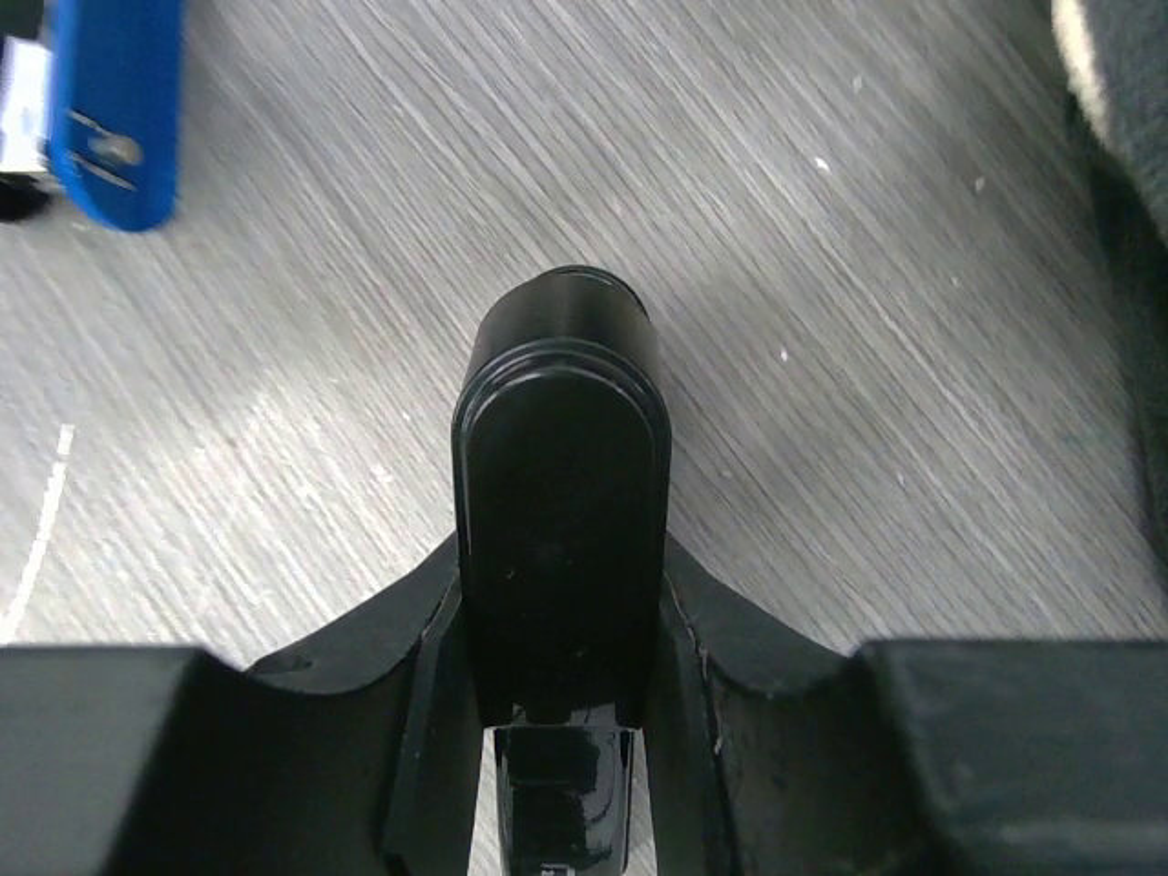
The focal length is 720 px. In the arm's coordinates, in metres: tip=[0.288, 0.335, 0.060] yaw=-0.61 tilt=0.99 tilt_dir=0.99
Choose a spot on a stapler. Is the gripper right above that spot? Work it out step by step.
Stapler: pixel (92, 68)
Where the gripper would land: (563, 532)
Gap right in the picture ≈ -0.121 m
Gap up in the picture ≈ 0.117 m
Picture right, in the arm's axes = (cos(yaw), sin(yaw)) = (cos(-0.61), sin(-0.61)) = (0.820, -0.573)
Picture up, in the arm's axes = (-sin(yaw), cos(yaw)) = (0.573, 0.820)
Move = gap right × picture right + gap up × picture up = -0.121 × (0.820, -0.573) + 0.117 × (0.573, 0.820) = (-0.032, 0.165) m
Target = tip + move = (0.288, 0.335) + (-0.032, 0.165) = (0.256, 0.500) m
Length of the move = √((-0.032)² + 0.165²) = 0.168 m
Lined up (within 0.02 m)? 0.168 ≥ 0.02, so no
